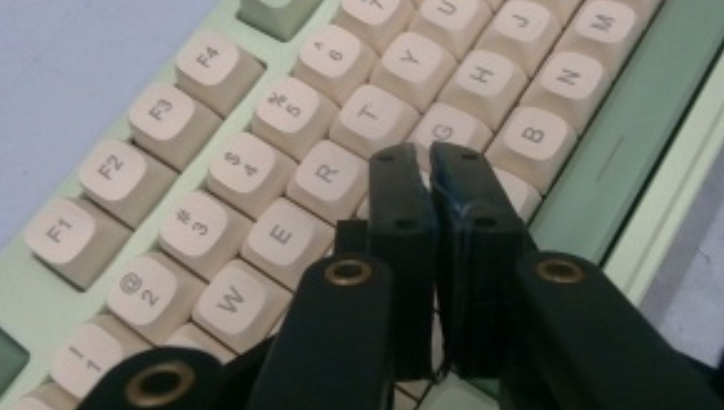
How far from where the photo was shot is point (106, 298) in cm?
12.7

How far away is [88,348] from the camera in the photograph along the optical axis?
12.3cm

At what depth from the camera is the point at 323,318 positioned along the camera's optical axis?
0.225 ft

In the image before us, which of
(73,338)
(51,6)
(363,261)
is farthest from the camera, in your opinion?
(51,6)

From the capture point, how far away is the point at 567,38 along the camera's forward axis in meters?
0.139

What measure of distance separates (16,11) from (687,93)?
25.0 centimetres

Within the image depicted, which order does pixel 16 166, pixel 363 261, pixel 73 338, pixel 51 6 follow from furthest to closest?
pixel 51 6
pixel 16 166
pixel 73 338
pixel 363 261

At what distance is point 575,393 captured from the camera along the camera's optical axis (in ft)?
0.190

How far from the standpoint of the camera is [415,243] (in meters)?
0.082

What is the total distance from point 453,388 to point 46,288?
0.340ft

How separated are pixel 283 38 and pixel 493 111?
0.209 feet

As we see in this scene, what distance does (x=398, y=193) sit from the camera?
0.094 meters

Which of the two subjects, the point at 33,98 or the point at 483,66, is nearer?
the point at 483,66

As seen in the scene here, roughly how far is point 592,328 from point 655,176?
7.8 cm

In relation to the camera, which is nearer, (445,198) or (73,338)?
(445,198)

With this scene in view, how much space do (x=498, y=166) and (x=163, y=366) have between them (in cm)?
9.0

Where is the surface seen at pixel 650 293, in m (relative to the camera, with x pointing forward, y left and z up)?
(0.135, -0.075, -0.023)

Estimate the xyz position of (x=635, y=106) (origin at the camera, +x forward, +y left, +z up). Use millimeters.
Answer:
(127, -66, 24)

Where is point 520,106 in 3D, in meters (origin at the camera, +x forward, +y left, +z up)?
(0.137, -0.041, 0.025)

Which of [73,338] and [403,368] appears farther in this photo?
[73,338]

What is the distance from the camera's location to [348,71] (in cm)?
14.3

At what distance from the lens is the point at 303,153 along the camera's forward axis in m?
0.140
